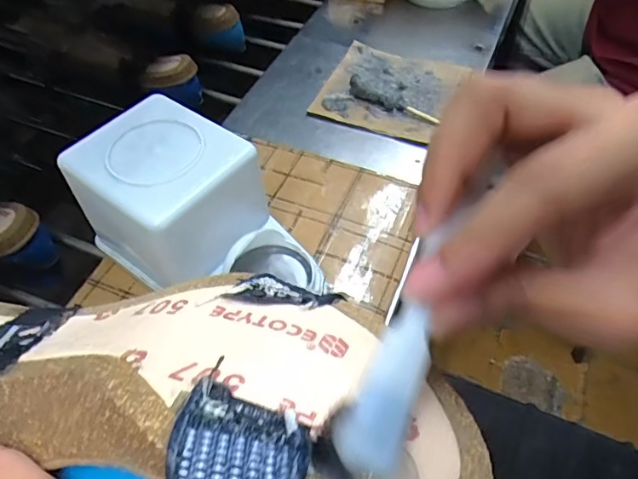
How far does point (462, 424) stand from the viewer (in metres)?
0.142

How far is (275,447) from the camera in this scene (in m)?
0.118

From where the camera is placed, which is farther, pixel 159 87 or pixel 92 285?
pixel 159 87

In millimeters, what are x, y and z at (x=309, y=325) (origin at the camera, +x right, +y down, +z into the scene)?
(-3, 28, 163)

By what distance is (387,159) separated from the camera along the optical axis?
507mm

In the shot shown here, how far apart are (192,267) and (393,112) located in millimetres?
287

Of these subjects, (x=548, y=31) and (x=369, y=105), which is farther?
(x=548, y=31)

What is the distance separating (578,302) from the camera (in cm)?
14.6

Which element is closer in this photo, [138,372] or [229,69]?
[138,372]

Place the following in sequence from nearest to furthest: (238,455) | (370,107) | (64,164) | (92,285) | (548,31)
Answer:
1. (238,455)
2. (64,164)
3. (92,285)
4. (370,107)
5. (548,31)

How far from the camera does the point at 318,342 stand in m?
0.156

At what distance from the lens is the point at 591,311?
0.476 ft

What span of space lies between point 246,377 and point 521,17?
3.481 feet

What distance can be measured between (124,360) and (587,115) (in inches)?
6.16

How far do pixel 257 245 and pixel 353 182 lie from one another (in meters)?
0.123

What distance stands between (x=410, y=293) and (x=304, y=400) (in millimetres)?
40

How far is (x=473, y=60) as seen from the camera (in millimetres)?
628

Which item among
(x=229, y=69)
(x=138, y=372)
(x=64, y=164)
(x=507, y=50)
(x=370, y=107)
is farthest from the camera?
(x=507, y=50)

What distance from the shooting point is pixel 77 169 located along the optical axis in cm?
33.4

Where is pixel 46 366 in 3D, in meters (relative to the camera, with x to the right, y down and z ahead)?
(-0.088, 0.041, 0.164)

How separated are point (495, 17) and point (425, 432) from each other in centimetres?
73.4

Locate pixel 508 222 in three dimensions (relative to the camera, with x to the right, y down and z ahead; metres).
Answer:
(0.050, -0.005, 0.134)

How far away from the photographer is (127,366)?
0.474ft
